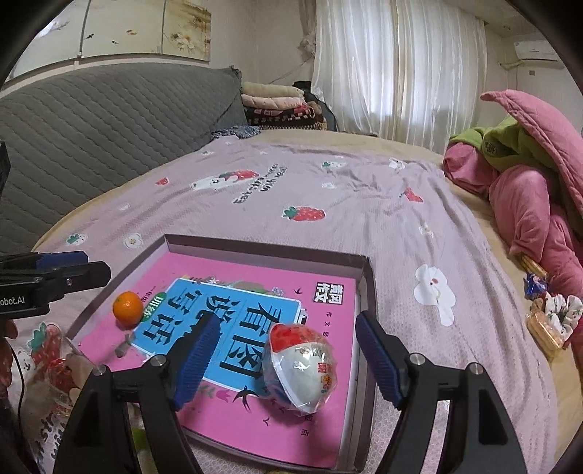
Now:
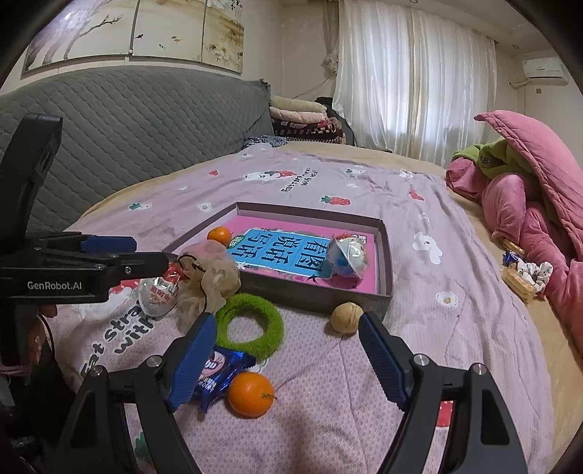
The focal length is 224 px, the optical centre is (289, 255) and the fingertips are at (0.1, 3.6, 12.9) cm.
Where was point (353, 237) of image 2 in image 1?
[308, 326]
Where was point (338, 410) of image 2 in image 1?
out of view
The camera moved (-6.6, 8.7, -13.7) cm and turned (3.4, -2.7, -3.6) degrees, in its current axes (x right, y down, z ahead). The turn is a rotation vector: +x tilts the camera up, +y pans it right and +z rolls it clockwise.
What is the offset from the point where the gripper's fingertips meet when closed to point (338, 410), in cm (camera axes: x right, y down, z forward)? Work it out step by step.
In image 1: out of view, so can't triangulate
Estimated depth ≈ 14.6 cm
Right of the camera ≈ 3.9 cm
Down from the camera ≈ 12.5 cm
From the fingertips = (right, down, depth) − fingertips = (3.9, 12.5, 14.6) − (0.1, 3.6, 12.9) = (3.8, 8.9, 1.7) cm
Would the fingertips close on that exact spot? no
